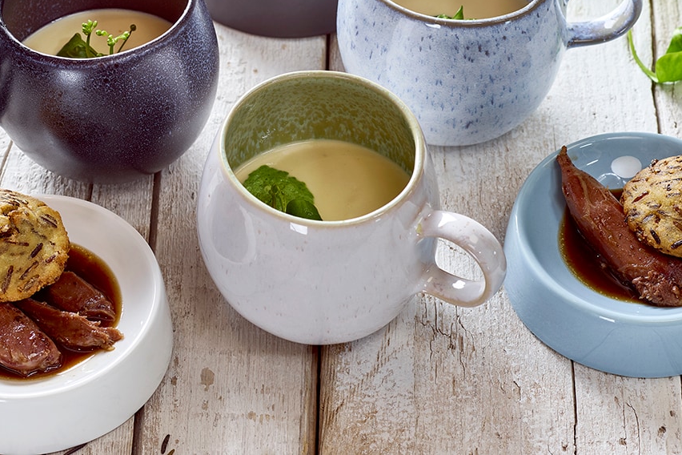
depth reading for the light blue speckled mug @ <476, 50>: 65.6cm
depth reading for the light blue ceramic dish @ <614, 318>: 60.5cm
depth reading for the white ceramic mug @ <333, 252>: 57.5cm
depth reading for the dark purple ceramic mug @ <89, 91>: 62.3cm
depth reading for the point at <453, 51>: 65.7cm
depth reading for the green herb sprig garnish @ <86, 42>: 66.5cm
d(the light blue ceramic dish @ <614, 318>, the dark purple ceramic mug @ <89, 91>): 23.8cm
estimated depth of the point at <178, 195>: 69.3cm
